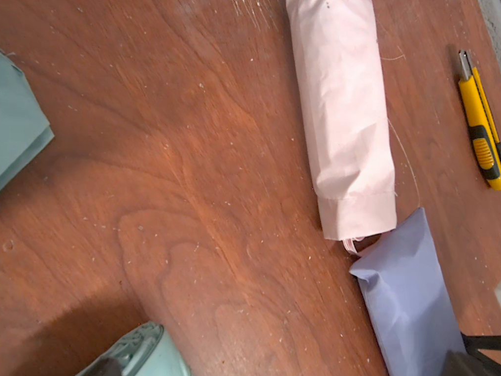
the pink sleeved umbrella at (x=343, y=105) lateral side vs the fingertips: right
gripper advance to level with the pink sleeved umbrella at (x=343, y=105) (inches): 6.1
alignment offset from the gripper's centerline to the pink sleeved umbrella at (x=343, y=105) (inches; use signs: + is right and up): 1.5, 1.1
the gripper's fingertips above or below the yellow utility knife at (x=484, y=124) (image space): below
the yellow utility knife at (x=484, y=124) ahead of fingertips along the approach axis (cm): 28.8
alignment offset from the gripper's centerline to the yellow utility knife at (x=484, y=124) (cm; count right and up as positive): 21.8, -2.7
